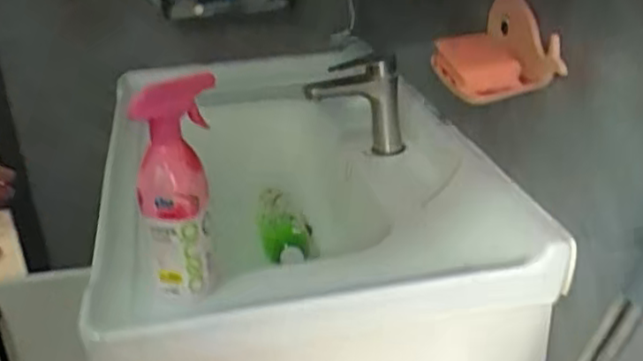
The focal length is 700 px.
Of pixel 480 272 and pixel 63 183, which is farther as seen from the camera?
pixel 63 183

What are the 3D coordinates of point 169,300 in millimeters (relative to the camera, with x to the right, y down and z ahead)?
(-156, 123, 712)

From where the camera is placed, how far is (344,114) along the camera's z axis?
1.015m

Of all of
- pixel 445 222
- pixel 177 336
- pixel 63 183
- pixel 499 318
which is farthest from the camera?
pixel 63 183

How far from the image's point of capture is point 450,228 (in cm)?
88.7

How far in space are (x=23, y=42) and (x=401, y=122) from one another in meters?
0.673

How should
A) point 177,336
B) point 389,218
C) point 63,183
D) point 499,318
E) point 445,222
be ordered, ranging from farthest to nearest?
point 63,183
point 389,218
point 445,222
point 499,318
point 177,336

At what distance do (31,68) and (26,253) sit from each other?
38.4 cm

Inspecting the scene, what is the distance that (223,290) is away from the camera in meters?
0.741

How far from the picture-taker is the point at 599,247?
0.683 meters

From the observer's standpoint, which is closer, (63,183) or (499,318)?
(499,318)

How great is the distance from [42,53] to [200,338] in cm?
75.4

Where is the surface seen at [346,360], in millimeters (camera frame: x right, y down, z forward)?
(25, 181, 705)

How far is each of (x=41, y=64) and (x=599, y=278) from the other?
0.957m

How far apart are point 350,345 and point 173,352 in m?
0.171

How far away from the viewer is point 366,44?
4.003 ft

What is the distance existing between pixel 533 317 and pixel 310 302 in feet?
0.782

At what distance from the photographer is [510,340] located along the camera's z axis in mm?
745

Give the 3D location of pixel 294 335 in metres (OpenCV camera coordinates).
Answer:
(-0.025, 0.145, 0.653)

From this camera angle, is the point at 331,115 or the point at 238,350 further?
the point at 331,115

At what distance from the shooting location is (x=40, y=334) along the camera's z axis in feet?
2.970

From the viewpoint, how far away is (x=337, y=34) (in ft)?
4.045

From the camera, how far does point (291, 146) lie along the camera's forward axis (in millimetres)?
1135
